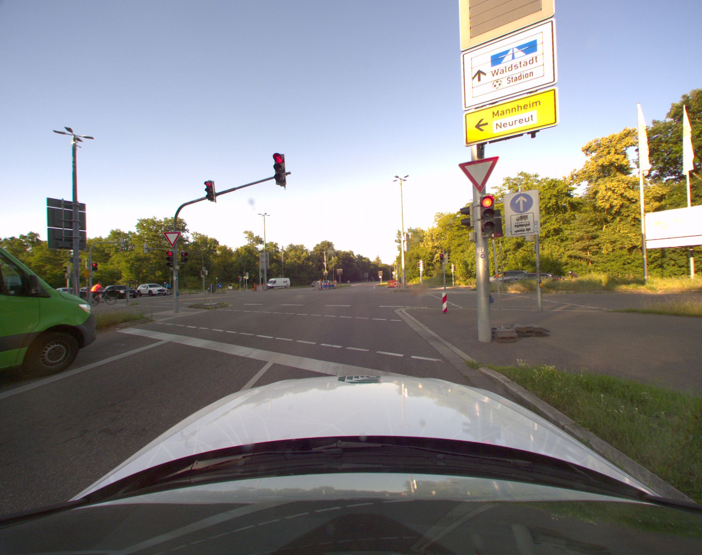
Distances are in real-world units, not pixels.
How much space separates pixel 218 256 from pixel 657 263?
78882mm

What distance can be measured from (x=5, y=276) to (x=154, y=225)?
77.2m

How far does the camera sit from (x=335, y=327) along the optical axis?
7.88m

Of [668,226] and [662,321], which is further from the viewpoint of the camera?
[668,226]

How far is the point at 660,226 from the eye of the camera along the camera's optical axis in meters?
15.5

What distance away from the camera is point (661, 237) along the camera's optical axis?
15.5 meters

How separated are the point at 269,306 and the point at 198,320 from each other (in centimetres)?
472

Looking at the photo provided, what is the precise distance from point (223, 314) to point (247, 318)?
204 cm

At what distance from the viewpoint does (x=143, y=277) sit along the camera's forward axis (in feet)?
208

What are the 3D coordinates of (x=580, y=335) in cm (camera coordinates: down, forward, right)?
(131, 589, 505)

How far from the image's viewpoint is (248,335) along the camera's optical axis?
20.2 feet

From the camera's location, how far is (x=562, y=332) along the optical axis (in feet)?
20.3

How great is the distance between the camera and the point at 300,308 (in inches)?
523

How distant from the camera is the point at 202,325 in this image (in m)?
9.09

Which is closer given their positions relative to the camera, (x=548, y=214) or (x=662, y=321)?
(x=662, y=321)

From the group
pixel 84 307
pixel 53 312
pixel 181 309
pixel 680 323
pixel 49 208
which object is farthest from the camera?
pixel 49 208

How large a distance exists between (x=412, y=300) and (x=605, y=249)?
34026 millimetres

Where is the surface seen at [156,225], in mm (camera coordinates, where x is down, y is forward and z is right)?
(-12380, 65526, -49671)

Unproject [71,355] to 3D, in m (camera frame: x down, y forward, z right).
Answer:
(1.40, 4.67, -5.06)

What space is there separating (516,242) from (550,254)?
4477 mm

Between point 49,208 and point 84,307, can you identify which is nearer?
point 84,307

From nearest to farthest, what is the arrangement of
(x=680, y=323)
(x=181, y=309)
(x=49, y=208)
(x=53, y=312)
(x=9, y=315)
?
(x=9, y=315) < (x=53, y=312) < (x=680, y=323) < (x=181, y=309) < (x=49, y=208)

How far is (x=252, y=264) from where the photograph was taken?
6606cm
